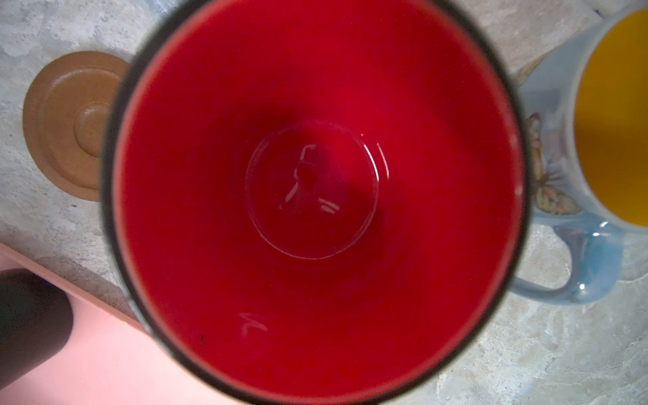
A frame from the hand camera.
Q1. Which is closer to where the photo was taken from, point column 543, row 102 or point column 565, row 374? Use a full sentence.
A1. Of point column 543, row 102 and point column 565, row 374, the one in front from the camera's view is point column 543, row 102.

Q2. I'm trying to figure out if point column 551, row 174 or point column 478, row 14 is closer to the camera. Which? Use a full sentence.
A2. Of point column 551, row 174 and point column 478, row 14, nearest the camera position is point column 551, row 174.

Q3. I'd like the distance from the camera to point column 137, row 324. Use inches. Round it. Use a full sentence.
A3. Point column 137, row 324 has a depth from the camera of 8 inches.

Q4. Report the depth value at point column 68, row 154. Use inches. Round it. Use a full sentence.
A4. The camera sees point column 68, row 154 at a depth of 7 inches.

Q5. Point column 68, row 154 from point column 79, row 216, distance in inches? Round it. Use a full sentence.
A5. Going straight from point column 68, row 154 to point column 79, row 216 covers 2 inches.

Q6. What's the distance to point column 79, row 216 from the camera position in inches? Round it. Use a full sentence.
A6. Point column 79, row 216 appears at a camera distance of 8 inches.

